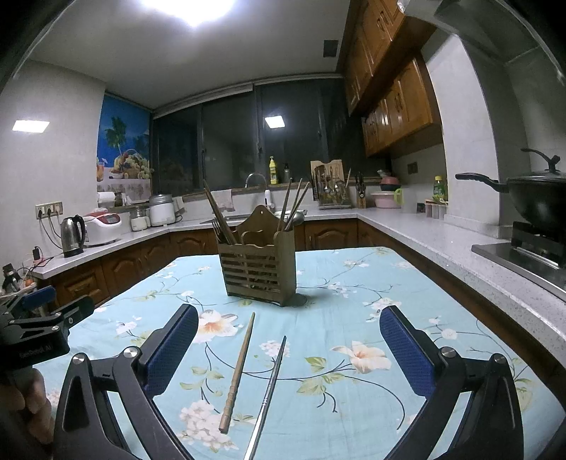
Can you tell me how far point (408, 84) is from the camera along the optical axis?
0.783 metres

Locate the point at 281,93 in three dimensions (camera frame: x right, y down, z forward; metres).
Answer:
(-0.062, -1.577, 1.920)

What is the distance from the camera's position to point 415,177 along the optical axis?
4.785 ft

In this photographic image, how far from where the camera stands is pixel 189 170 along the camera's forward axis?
2.171m

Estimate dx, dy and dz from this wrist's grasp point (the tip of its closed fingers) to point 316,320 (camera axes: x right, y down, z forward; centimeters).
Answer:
(4.6, 8.9, 20.6)

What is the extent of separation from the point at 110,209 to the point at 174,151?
3.537 feet

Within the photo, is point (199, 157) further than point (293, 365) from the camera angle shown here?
Yes

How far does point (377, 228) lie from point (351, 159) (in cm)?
127.1

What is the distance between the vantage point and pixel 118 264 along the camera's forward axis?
101.8 centimetres

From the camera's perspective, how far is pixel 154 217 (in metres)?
1.765

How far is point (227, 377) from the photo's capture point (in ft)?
0.725

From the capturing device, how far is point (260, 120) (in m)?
2.003

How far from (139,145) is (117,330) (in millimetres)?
2460

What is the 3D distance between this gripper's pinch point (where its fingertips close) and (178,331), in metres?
0.068

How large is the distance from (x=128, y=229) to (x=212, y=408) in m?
2.063

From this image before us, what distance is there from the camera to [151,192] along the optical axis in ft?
7.217

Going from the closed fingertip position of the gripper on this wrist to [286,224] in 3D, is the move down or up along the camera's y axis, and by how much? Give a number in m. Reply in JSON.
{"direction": "up", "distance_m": 0.071}

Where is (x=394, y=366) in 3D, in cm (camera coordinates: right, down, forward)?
(12.8, 14.7, 20.7)

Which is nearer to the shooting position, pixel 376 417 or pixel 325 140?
pixel 376 417

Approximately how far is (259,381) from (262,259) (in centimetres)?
22.3

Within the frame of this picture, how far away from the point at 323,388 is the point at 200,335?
209 millimetres

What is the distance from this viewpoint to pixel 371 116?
1.513 meters

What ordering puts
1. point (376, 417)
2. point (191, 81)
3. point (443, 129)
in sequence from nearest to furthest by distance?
point (376, 417), point (443, 129), point (191, 81)

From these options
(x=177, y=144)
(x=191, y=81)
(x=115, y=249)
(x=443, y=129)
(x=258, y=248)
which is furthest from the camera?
(x=177, y=144)

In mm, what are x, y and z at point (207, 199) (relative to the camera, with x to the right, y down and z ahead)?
(-810, -437, 2062)

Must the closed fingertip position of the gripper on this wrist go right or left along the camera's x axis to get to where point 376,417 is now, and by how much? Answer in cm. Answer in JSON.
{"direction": "right", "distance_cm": 8.3}
